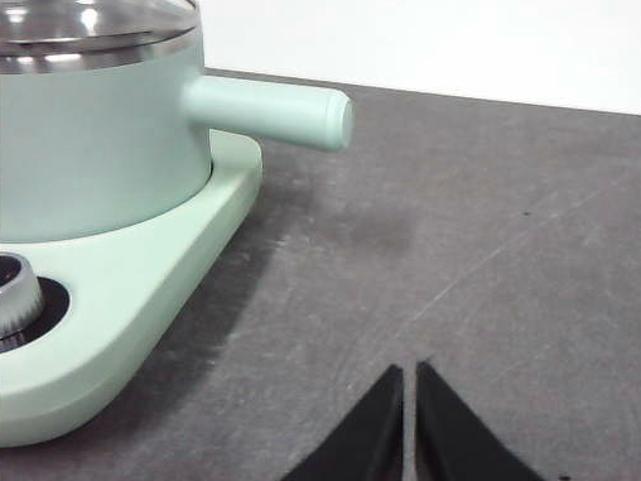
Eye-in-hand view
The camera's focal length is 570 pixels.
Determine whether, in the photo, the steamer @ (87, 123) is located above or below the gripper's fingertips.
Above.
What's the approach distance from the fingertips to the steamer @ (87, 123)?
15.4 centimetres.
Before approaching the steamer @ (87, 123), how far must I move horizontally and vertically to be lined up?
14.3 centimetres left, then 3.1 centimetres up.
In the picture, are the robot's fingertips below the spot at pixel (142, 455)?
No.
